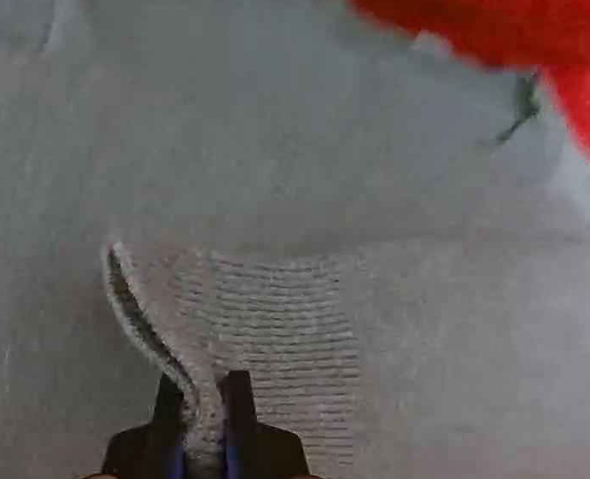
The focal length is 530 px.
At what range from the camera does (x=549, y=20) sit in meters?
0.237

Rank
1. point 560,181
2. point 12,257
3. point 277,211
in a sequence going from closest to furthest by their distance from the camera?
point 12,257
point 277,211
point 560,181

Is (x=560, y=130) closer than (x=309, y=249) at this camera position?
No

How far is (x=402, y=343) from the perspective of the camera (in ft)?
0.598

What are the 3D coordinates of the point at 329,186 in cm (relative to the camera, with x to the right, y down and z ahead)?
(1.3, -1.9, 19.0)

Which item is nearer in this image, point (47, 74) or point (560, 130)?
point (47, 74)

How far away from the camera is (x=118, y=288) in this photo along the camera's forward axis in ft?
0.436

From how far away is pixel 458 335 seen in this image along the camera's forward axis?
197 mm

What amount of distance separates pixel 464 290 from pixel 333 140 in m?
0.079

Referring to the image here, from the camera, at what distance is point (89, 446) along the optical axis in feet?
0.417

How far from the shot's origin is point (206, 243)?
0.524 ft

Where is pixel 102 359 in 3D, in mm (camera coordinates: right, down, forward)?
(-52, 33, 135)

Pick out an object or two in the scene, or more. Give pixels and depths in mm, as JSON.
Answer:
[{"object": "grey knit garment", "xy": [49, 181], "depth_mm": 139}]

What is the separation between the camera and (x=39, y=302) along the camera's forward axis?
13.0 centimetres

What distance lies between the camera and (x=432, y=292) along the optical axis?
0.645 ft

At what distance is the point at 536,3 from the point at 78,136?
0.727ft

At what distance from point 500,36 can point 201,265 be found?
21.3cm

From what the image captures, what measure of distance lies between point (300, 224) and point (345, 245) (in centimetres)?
1.8
